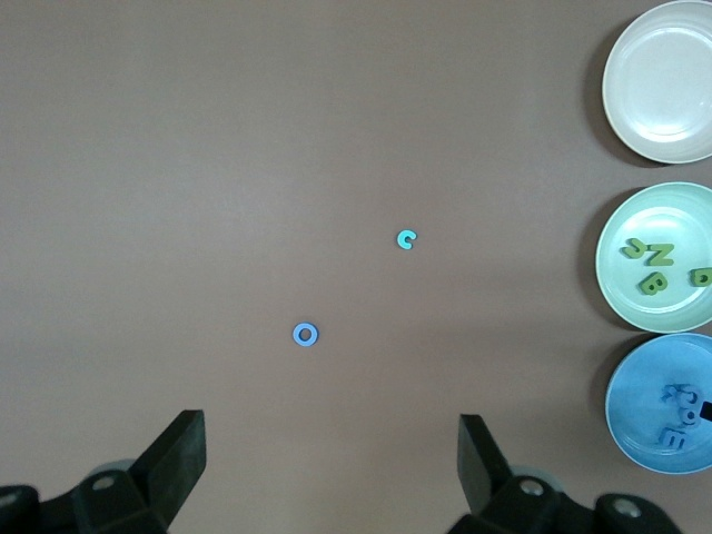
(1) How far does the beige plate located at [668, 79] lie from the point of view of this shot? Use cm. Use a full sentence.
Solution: The camera sees the beige plate located at [668, 79] at a depth of 56.0cm.
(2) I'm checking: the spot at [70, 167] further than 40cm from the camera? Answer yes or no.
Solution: Yes.
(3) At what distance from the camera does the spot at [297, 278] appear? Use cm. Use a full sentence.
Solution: In camera coordinates, the spot at [297, 278] has a depth of 59.4cm.
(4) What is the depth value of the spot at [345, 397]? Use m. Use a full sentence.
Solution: From the viewpoint of this photo, the spot at [345, 397] is 0.607m away.
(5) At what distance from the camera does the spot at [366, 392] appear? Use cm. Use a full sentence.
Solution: The camera sees the spot at [366, 392] at a depth of 60.6cm.
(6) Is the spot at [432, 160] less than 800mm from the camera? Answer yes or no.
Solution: Yes.
